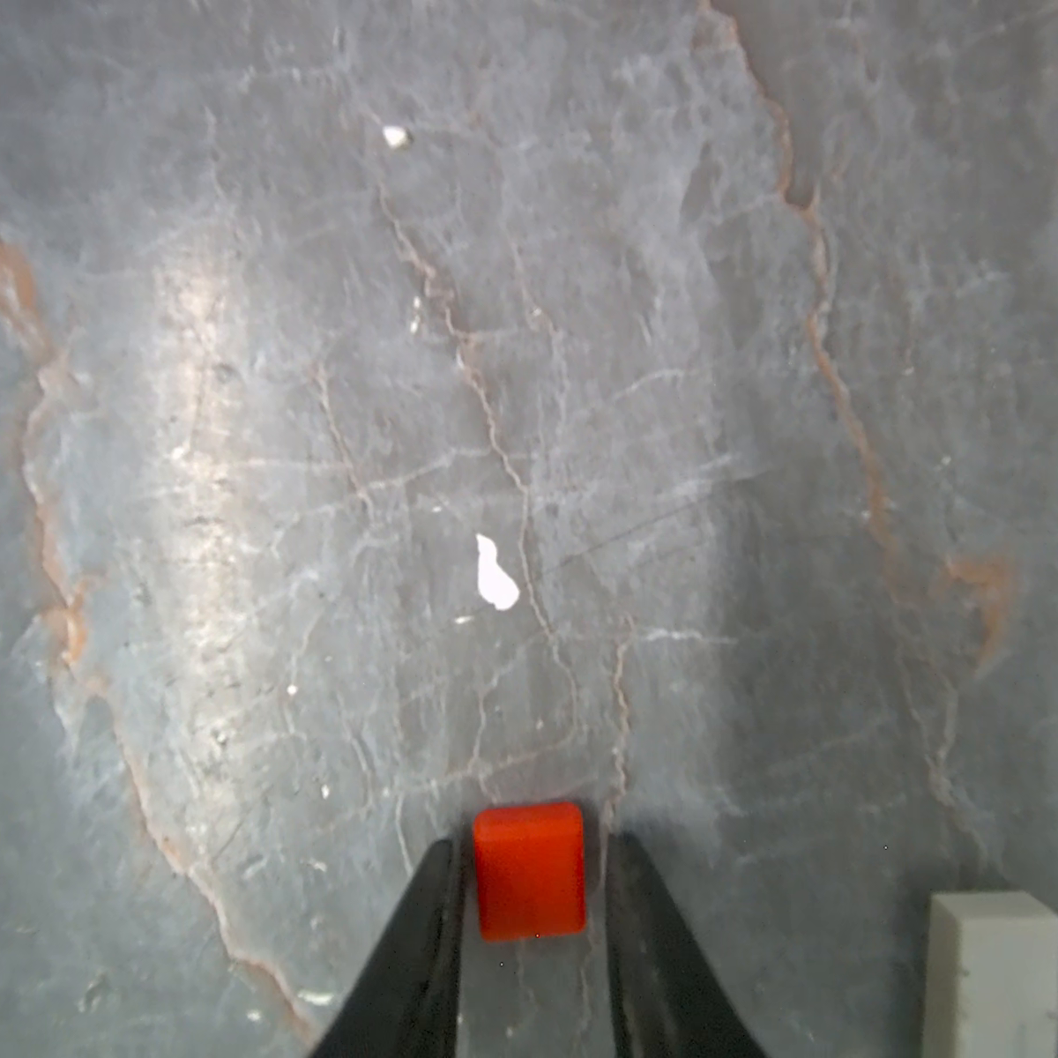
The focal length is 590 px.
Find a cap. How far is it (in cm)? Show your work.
Pixel: (529, 869)
Endpoints: (525, 805), (538, 936)
Span in pixels = √((538 − 525)² + (936 − 805)²) = 132 px
Real span ≈ 2.0 cm
Distance from the camera = focal length × real span / span in pixels = 590 × 2.0 / 132 = 8.9 cm
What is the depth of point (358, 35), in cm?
8.9
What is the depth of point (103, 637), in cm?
9.2
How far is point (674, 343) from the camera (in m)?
0.095
